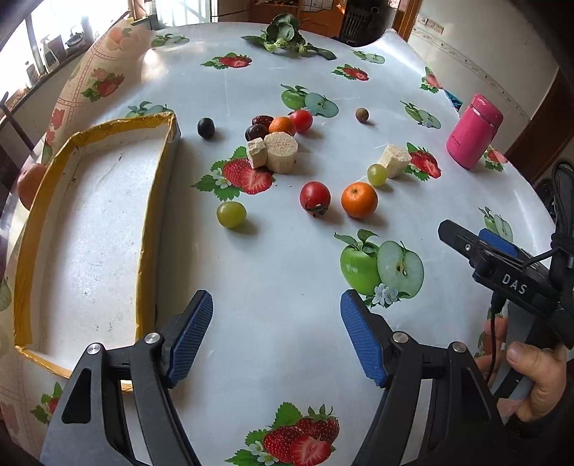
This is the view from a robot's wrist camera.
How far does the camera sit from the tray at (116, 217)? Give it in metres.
0.194
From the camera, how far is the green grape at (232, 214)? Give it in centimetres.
18.9
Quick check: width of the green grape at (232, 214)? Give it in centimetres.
2.6
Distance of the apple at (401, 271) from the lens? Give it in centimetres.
18.6
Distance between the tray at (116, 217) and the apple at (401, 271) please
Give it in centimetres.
29.8
